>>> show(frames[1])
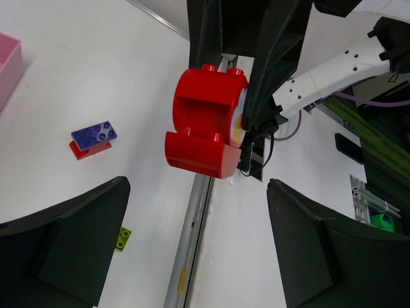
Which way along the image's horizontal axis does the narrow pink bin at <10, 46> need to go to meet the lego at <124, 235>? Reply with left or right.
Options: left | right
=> right
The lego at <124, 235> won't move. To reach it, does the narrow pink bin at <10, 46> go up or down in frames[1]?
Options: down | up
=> down
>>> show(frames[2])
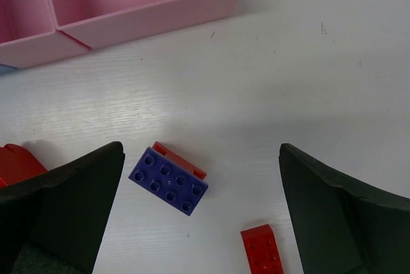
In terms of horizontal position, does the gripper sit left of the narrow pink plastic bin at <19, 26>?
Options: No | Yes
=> No
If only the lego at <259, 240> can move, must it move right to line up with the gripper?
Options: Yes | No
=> No
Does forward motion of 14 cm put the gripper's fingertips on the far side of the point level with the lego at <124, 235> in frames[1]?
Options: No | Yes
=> Yes
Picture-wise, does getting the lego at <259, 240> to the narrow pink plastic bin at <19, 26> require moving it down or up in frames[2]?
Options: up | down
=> up
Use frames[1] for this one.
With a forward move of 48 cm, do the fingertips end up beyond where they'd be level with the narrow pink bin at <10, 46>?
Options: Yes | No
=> Yes
